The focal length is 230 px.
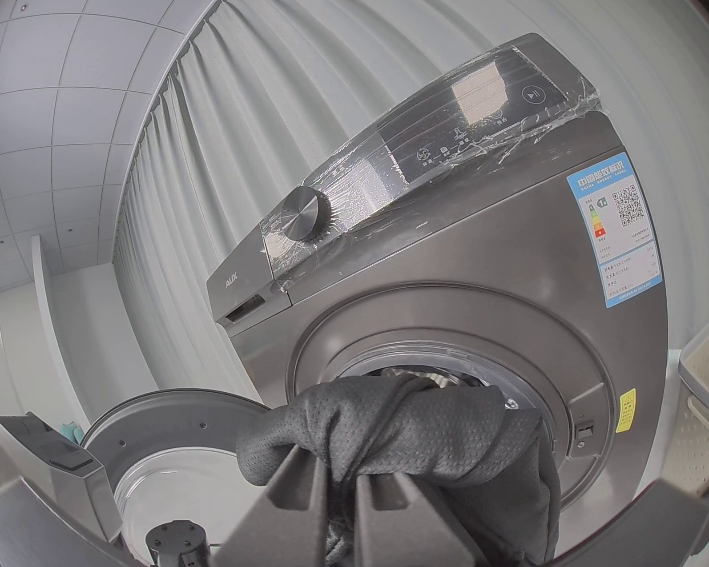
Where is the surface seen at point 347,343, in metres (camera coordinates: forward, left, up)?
(0.276, 0.008, -0.072)

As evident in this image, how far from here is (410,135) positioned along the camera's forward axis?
0.593 feet

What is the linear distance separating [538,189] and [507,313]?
10.5 centimetres

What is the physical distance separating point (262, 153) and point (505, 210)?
41.11 inches

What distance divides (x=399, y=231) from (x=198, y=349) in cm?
184.6

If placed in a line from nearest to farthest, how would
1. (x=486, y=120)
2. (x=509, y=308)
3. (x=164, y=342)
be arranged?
1. (x=486, y=120)
2. (x=509, y=308)
3. (x=164, y=342)

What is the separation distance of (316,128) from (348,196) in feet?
2.564

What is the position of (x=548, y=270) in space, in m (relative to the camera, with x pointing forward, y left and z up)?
(0.156, -0.155, 0.013)

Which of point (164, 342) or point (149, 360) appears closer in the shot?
point (164, 342)

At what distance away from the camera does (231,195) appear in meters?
1.017

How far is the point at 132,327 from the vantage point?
2.639 m

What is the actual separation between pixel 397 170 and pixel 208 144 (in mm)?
1384

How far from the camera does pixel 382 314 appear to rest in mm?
244

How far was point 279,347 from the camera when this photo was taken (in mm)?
322

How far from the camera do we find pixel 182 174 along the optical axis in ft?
3.942

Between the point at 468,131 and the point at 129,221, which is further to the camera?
the point at 129,221

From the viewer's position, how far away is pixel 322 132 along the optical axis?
2.574ft

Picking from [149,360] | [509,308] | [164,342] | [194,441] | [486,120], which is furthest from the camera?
[149,360]

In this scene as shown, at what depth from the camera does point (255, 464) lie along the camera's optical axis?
6.5cm

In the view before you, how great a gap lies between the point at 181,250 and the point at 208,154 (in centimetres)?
68.4

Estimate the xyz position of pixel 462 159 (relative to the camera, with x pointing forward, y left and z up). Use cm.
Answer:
(16.0, -8.4, 9.6)

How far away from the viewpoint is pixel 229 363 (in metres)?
1.281

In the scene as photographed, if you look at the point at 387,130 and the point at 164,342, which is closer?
the point at 387,130
